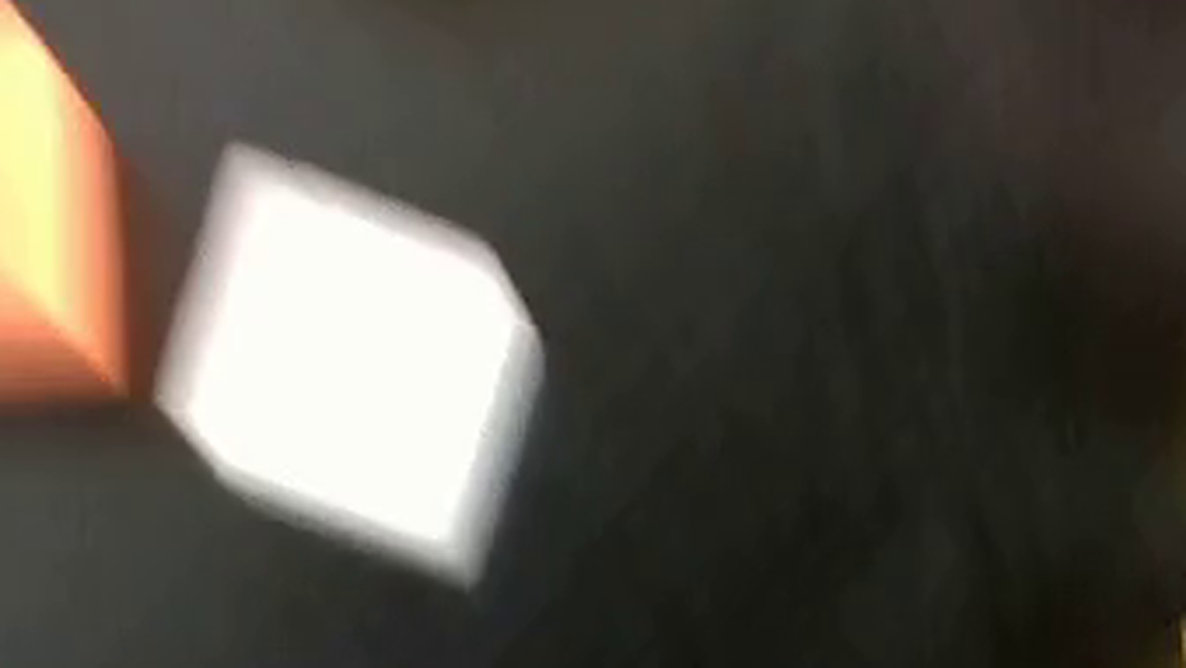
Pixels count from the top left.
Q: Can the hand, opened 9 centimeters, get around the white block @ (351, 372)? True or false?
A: true
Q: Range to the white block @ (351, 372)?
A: 0.284 meters
